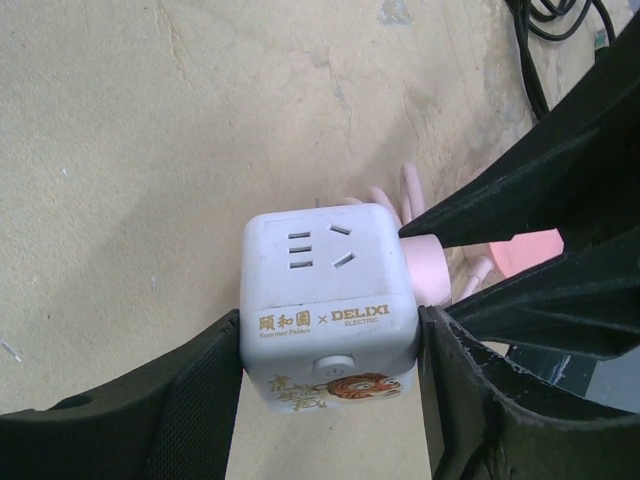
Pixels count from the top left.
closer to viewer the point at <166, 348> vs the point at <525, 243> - the point at <166, 348>
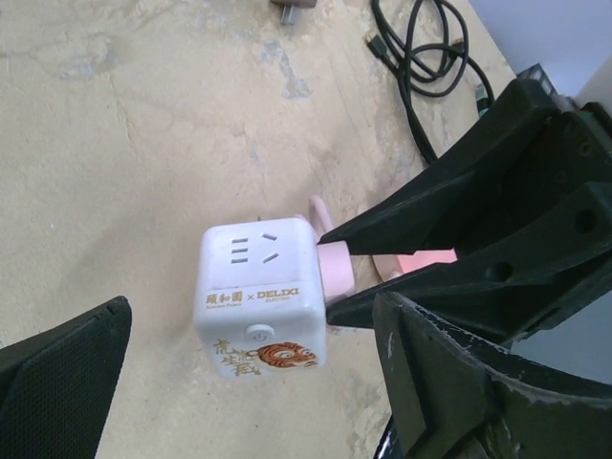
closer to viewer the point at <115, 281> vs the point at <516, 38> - the point at <115, 281>
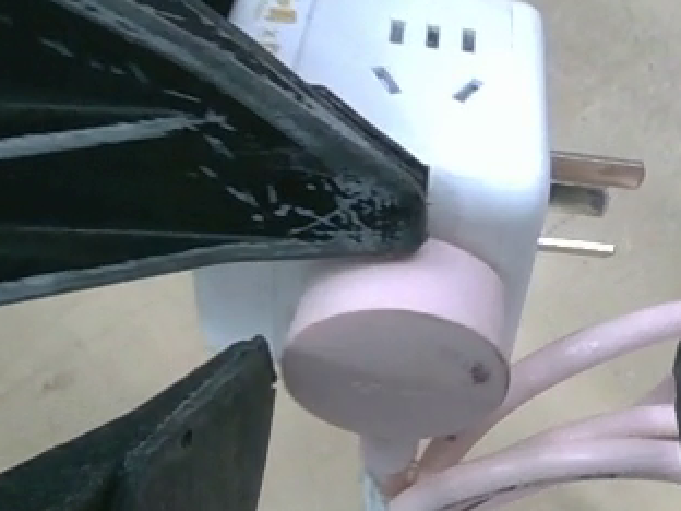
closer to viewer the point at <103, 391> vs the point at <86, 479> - the point at <86, 479>
